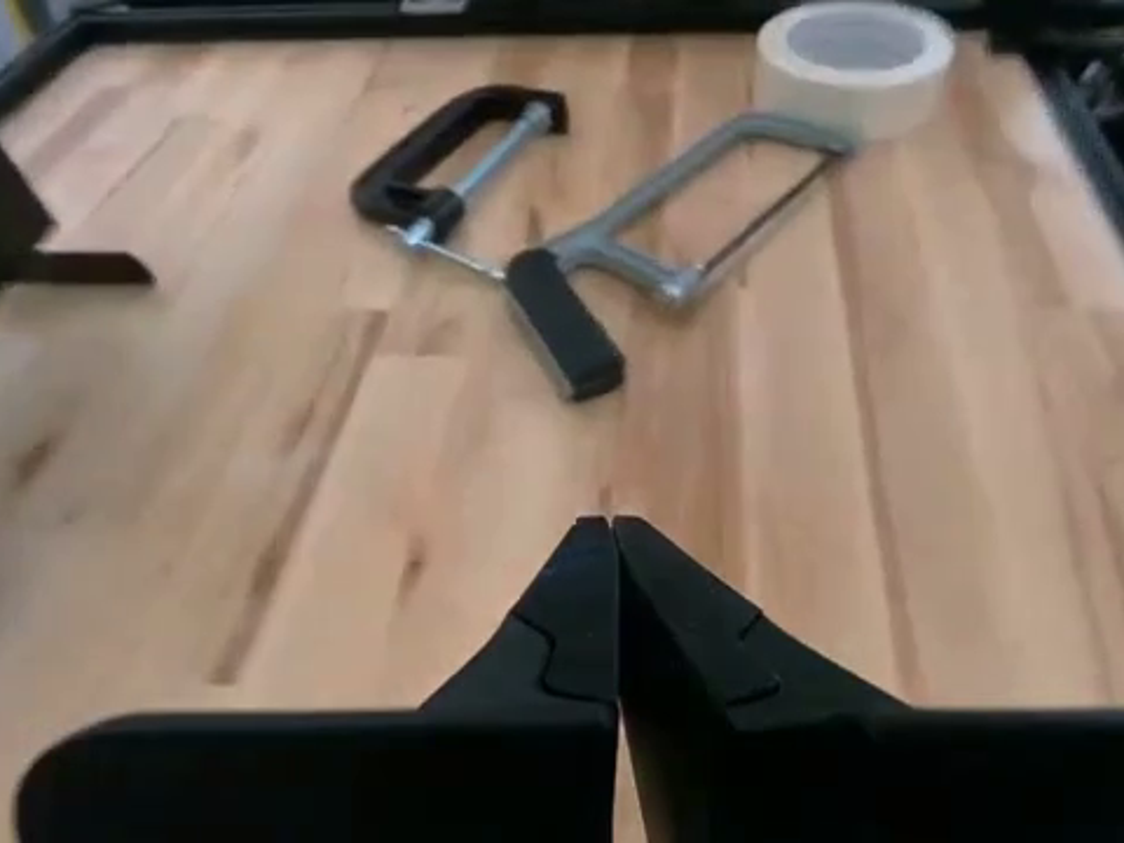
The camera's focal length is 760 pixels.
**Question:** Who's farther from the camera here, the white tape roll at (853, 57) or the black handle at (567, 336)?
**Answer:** the white tape roll

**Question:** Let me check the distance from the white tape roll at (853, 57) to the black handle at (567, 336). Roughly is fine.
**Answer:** 30 cm

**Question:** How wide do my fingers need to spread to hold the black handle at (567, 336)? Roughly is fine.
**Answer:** 3 cm

